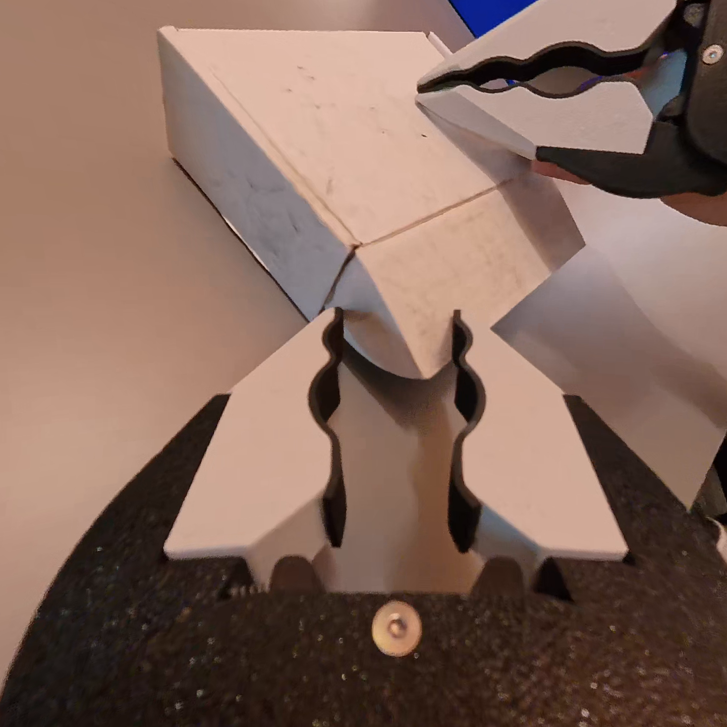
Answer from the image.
### What's the camera depth reading for the white mailer box at 336,126? Round it. Say it as you would aloud.
six inches

### What's the depth to the table at 52,240? Round it. Say it as you would aloud.
six inches

### Going by depth from the camera, is the spot at pixel 129,257 the nearer one relative to the spot at pixel 553,411?
nope

### What's the depth to the spot at pixel 233,49? Round it. Say it as you would aloud.
six inches

### camera to the spot at pixel 700,360 distance pls
Round it. Say it as you would aloud.
eleven inches

### the depth at the spot at pixel 680,174? Round it. Say it as you would aloud.
six inches

